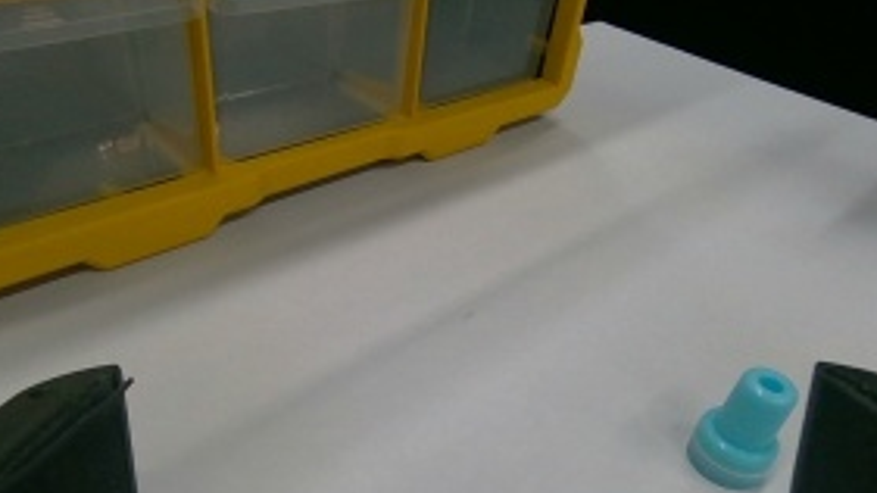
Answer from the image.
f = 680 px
Operator: Next: overall length of the small turquoise plug at (731, 444). Measure in metres. Answer in JSON.
Robot: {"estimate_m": 0.040}
